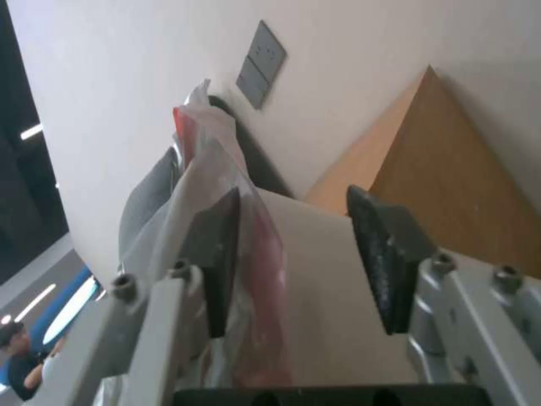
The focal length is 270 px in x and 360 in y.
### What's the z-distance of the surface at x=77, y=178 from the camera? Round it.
The surface at x=77, y=178 sits about 218 centimeters away.

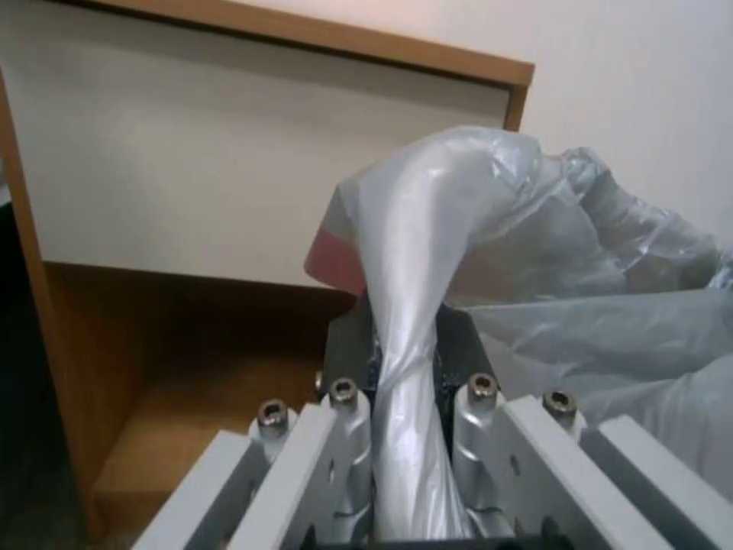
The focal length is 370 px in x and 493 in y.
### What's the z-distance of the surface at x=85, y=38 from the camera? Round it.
The surface at x=85, y=38 sits about 25 centimeters away.

